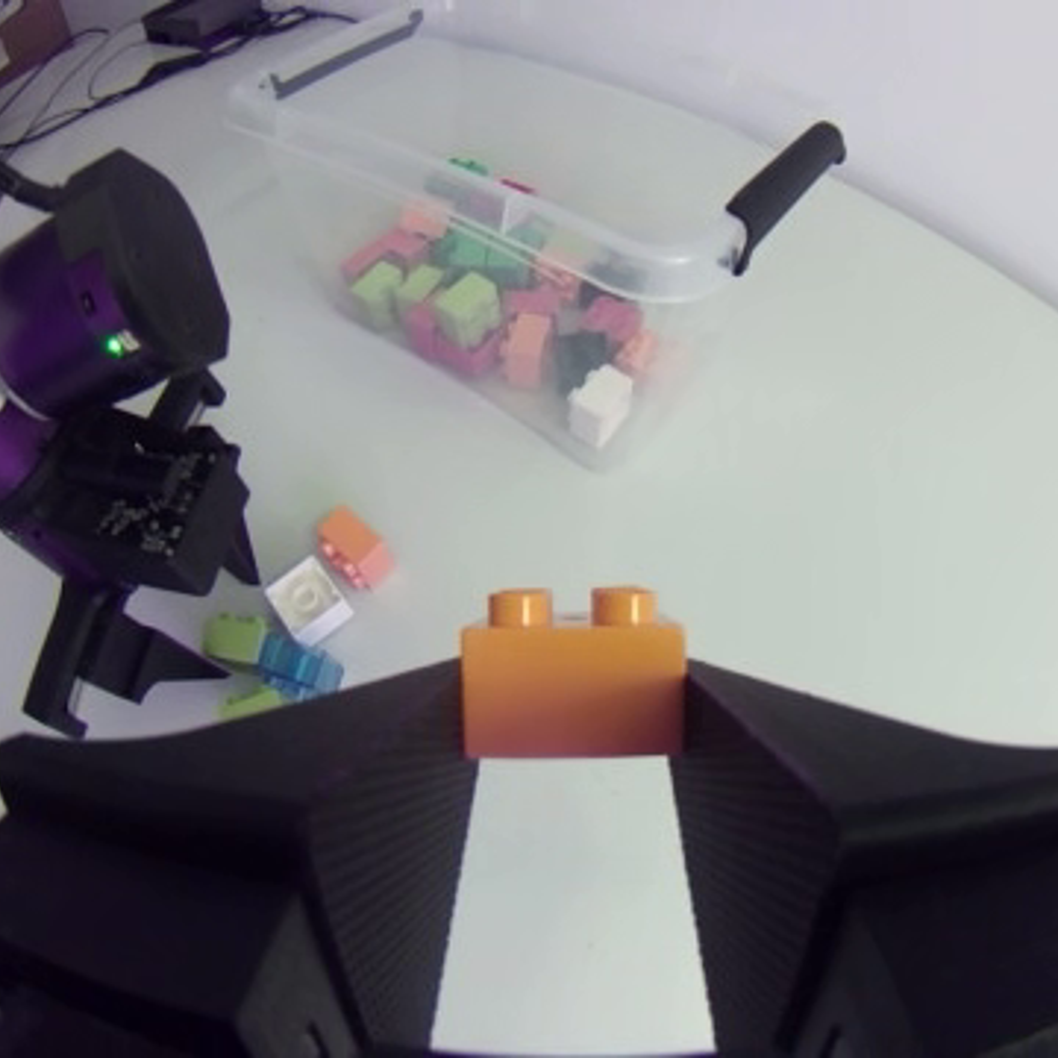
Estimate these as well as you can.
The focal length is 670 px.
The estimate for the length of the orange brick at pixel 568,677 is 3 centimeters.
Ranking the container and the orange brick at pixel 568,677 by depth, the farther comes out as the container.
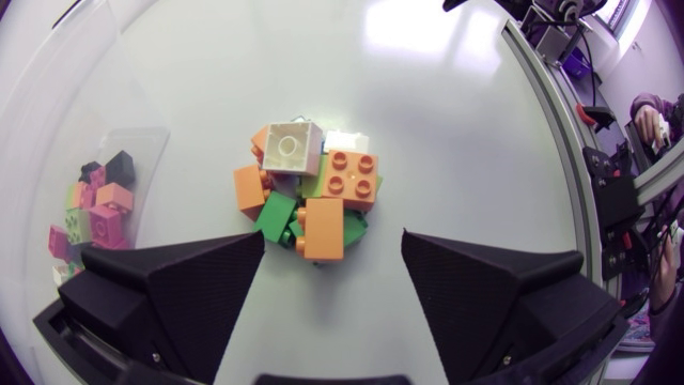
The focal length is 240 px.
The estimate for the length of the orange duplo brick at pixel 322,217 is 3 centimeters.
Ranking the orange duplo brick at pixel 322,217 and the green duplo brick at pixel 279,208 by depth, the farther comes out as the green duplo brick.
